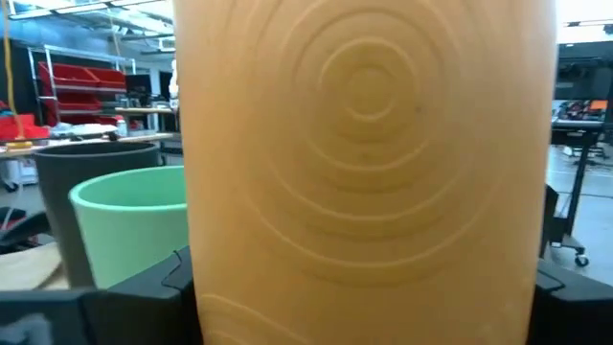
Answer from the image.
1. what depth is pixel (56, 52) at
around 368.9 centimetres
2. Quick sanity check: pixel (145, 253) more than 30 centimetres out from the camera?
no
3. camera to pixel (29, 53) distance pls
around 345.6 centimetres
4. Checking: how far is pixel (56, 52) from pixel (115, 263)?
around 485.9 centimetres
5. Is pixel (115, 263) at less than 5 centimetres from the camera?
no
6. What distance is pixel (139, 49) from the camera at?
around 426.1 centimetres
